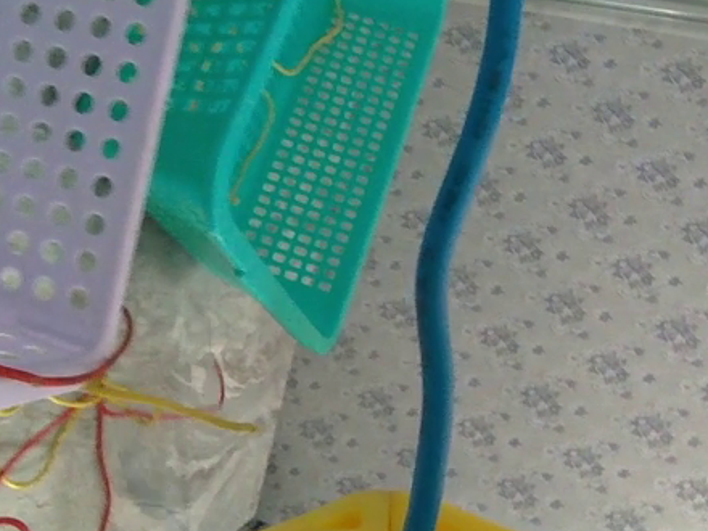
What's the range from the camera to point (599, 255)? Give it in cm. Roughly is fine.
73
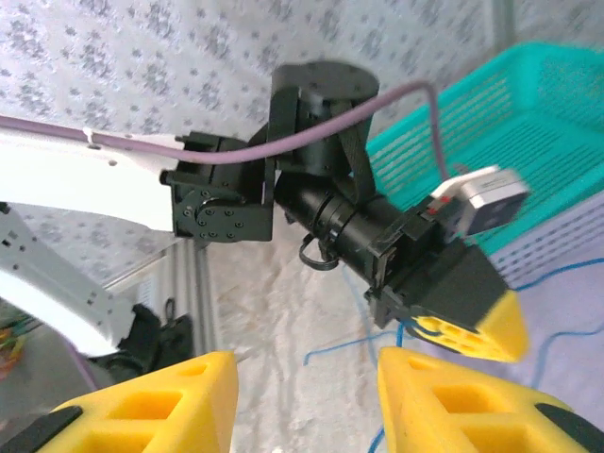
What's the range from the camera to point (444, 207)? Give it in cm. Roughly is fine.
23
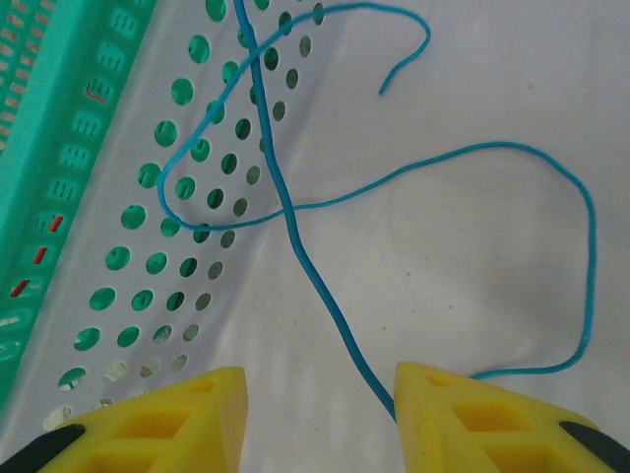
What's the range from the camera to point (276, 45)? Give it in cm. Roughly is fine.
15
